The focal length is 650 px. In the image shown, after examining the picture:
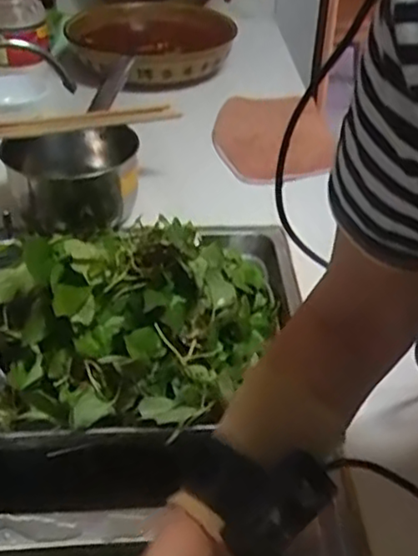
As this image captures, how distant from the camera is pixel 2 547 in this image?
0.520 metres

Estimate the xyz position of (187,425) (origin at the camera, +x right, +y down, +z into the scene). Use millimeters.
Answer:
(-19, 128, 576)

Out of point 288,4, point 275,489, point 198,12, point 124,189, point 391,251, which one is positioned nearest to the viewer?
point 391,251

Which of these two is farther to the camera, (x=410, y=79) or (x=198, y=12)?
(x=198, y=12)

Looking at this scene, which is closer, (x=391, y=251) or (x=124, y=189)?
(x=391, y=251)

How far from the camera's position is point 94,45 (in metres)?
1.201

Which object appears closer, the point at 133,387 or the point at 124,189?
the point at 133,387

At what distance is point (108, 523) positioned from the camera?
0.529 metres

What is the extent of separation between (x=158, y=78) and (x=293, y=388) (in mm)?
833

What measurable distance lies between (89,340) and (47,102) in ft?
1.780

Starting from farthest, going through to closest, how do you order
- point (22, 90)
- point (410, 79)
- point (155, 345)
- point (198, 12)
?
point (198, 12), point (22, 90), point (155, 345), point (410, 79)

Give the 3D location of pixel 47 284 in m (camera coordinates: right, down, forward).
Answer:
(-0.155, 0.006, 0.626)

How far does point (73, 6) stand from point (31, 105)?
0.551 m

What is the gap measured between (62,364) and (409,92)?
425 millimetres

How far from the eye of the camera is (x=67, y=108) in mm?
1052

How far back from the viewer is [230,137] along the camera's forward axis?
988 millimetres

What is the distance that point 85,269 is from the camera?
62.4 centimetres

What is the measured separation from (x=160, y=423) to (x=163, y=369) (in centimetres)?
6.1

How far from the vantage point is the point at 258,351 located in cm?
65.6

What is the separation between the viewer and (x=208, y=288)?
642mm

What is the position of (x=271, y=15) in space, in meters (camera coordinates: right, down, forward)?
(0.140, -0.587, 1.412)

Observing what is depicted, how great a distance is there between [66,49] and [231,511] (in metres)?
1.169

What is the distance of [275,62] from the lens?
4.813 ft
